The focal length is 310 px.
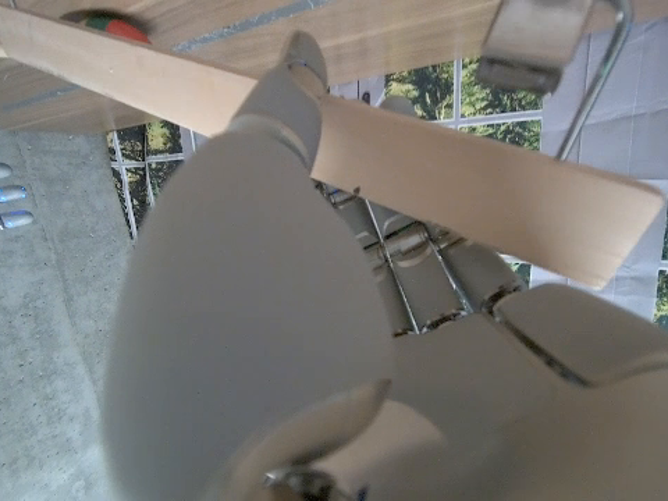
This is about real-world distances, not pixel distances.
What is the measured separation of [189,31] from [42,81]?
10.48 inches

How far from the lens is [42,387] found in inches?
30.31

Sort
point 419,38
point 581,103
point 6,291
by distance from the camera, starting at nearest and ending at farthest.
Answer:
1. point 419,38
2. point 581,103
3. point 6,291

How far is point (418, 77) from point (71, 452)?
116.2cm

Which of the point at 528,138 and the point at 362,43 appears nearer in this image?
the point at 362,43

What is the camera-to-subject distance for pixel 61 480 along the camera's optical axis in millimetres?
808

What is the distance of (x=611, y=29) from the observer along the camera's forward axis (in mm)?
382

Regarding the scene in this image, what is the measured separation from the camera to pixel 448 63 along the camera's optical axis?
1.557ft

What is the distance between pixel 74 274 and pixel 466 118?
0.980m

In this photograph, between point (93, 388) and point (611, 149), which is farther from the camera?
point (93, 388)

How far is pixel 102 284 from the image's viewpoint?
885 millimetres

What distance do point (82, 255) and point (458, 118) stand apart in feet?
3.132

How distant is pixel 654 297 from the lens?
0.420m

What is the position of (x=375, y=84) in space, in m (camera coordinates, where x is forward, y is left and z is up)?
(0.524, -0.070, 0.255)

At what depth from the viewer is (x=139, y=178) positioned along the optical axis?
817 mm

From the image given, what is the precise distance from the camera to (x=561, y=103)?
0.430 metres

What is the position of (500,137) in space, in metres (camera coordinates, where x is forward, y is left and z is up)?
(0.466, -0.252, 0.157)
